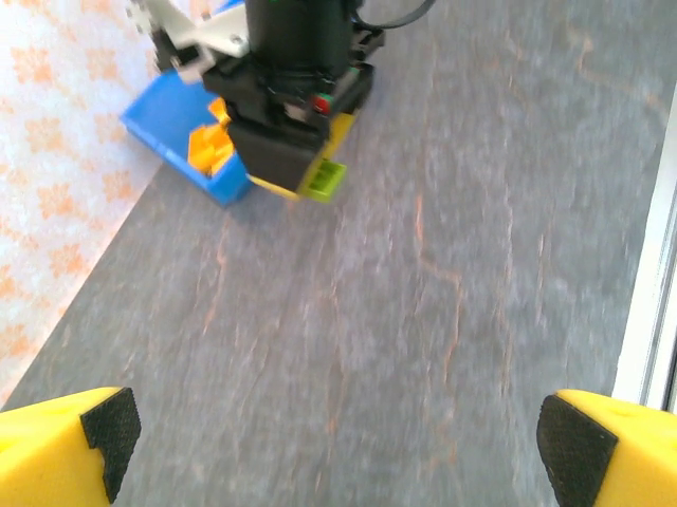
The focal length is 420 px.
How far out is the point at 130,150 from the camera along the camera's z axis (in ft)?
2.289

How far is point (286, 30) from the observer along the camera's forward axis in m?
0.199

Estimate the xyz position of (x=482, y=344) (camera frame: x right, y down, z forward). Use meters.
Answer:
(0.117, 0.071, 0.326)

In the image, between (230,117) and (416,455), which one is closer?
(230,117)

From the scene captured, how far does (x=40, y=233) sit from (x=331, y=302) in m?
0.488

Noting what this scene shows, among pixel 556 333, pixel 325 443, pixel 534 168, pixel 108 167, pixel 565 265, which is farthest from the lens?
pixel 108 167

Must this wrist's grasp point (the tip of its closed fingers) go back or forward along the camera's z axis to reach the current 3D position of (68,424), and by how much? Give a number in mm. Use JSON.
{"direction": "back", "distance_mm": 22}

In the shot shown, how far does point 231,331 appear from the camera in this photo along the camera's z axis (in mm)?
459

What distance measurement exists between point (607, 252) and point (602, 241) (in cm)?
1.1

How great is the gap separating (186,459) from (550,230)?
398 millimetres

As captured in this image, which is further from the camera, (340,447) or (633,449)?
(340,447)

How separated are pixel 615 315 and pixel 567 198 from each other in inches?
4.25

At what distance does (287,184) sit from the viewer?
25.8 cm

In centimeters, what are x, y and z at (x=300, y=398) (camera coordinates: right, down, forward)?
(-3.0, 13.2, 37.9)

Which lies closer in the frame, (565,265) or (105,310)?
(565,265)

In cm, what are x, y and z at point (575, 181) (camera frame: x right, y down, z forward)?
(20.8, -6.3, 35.4)

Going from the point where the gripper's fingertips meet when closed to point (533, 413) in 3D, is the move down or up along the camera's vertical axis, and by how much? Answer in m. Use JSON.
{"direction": "down", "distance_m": 0.076}

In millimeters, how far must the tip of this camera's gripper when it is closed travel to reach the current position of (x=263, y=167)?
190

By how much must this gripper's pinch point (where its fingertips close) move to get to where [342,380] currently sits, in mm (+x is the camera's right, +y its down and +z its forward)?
(7, 77, 274)

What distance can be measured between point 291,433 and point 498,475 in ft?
0.566

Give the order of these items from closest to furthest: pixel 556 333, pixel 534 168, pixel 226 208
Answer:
pixel 556 333
pixel 534 168
pixel 226 208

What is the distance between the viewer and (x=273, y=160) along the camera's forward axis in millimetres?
247

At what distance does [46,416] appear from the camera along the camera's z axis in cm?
7.4

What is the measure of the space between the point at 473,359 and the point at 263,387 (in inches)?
7.85

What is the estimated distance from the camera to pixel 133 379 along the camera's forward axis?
49.6 centimetres

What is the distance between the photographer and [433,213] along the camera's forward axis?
40.8 centimetres

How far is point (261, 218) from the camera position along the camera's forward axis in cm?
52.8
